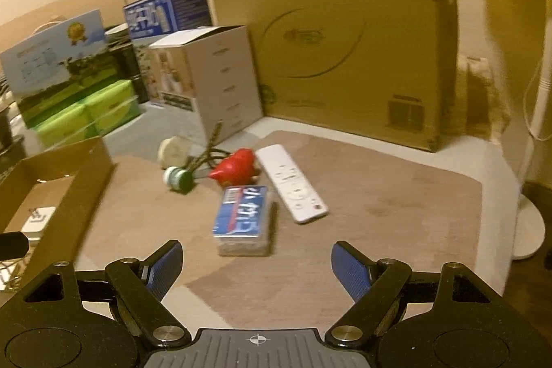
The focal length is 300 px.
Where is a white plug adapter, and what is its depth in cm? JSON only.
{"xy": [37, 218], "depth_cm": 36.6}
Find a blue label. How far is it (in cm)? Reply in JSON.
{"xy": [244, 218], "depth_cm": 31.1}
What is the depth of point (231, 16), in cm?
49.3
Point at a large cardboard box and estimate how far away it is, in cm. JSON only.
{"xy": [340, 46], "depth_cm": 39.5}
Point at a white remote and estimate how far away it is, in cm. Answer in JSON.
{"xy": [292, 182], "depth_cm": 37.4}
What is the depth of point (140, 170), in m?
0.49
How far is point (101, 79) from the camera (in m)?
0.66
